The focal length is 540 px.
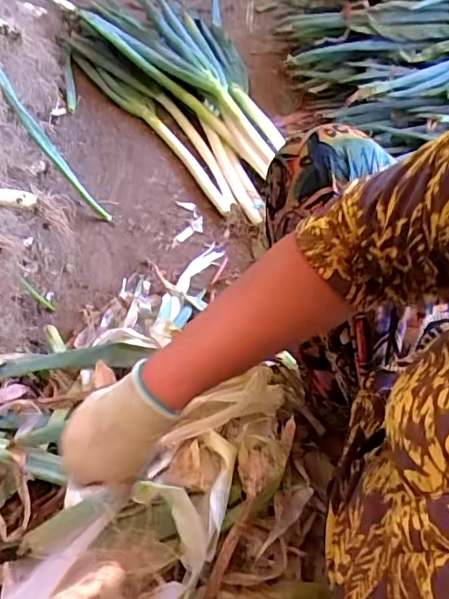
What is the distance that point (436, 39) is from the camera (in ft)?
4.065

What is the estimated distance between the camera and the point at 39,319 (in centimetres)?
96.5

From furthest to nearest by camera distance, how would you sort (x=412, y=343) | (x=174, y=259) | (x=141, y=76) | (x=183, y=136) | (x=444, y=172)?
(x=141, y=76) → (x=183, y=136) → (x=174, y=259) → (x=412, y=343) → (x=444, y=172)

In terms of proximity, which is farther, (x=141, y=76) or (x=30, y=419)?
(x=141, y=76)

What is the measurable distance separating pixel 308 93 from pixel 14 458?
1.038 meters

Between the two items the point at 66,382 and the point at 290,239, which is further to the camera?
the point at 66,382

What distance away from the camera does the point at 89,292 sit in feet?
3.270

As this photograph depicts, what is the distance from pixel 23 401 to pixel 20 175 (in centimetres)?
52.9

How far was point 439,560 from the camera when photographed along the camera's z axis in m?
0.268

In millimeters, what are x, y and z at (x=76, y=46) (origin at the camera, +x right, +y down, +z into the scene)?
(-391, -665, 1433)

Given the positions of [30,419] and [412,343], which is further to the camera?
[30,419]

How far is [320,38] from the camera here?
1268 millimetres

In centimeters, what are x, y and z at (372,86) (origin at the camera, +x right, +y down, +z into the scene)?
(31.4, -45.0, 115.7)

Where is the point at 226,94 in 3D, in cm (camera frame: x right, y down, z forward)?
(0.4, -44.9, 119.1)

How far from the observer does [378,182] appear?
1.266 feet

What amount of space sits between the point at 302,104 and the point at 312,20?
201mm

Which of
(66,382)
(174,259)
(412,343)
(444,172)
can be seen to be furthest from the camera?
(174,259)

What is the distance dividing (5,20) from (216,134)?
0.474 m

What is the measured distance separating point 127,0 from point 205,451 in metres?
1.392

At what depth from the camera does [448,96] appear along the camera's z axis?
118.1 centimetres

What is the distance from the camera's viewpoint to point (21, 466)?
1.968 feet

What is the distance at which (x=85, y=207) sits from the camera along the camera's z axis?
3.646ft

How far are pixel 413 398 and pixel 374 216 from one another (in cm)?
12.9
